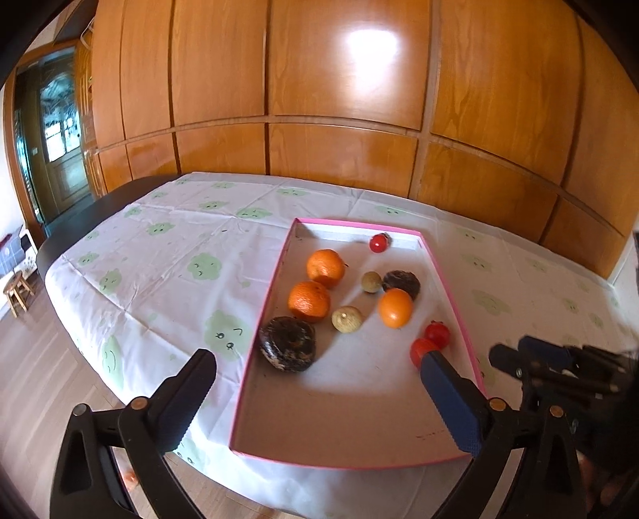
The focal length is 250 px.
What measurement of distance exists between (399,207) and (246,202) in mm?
306

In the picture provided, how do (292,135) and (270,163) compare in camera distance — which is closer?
(292,135)

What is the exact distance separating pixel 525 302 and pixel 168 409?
433 millimetres

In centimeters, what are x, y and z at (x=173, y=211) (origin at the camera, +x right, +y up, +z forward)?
(-30.1, 13.9, 43.7)

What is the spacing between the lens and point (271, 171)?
2.003ft

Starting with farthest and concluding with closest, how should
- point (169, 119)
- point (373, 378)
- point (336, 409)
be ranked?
point (169, 119) → point (373, 378) → point (336, 409)

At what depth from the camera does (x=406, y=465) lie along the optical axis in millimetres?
116

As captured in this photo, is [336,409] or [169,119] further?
[169,119]

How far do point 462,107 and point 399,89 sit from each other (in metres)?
0.140

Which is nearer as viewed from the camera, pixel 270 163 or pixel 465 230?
pixel 465 230

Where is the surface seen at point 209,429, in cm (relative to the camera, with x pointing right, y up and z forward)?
(-8.4, -11.8, 15.1)

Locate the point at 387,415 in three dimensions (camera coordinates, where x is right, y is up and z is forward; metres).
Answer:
(0.055, -0.108, 0.166)

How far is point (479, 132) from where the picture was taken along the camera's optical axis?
370 millimetres

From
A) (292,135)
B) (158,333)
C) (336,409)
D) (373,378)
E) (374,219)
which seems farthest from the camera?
(292,135)

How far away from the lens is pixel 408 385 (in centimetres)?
18.7

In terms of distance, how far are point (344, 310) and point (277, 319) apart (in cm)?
6.0

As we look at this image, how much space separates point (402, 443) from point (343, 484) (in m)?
0.054

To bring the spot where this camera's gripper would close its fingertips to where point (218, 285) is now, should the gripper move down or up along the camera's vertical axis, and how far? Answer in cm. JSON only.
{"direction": "up", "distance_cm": 2.6}

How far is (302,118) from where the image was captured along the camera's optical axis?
0.499 metres

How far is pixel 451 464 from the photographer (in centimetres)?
12.9

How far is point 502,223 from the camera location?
46.6 cm

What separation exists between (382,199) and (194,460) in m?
0.525

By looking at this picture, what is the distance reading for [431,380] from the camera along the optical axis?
93 mm

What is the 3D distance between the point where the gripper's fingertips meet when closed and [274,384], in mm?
81

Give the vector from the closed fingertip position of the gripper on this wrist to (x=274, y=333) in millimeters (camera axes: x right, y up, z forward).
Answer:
(-33, -8, 51)

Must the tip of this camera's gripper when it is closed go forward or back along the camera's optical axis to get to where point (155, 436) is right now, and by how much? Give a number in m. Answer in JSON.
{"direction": "back", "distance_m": 0.079}

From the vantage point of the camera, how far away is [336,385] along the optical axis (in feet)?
0.611
